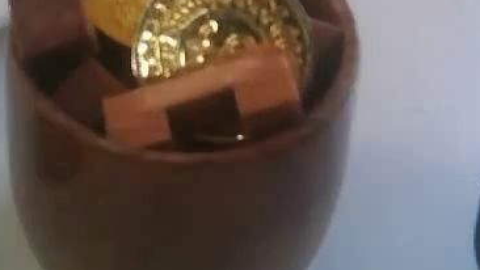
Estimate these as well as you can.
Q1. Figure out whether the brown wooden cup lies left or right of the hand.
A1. left

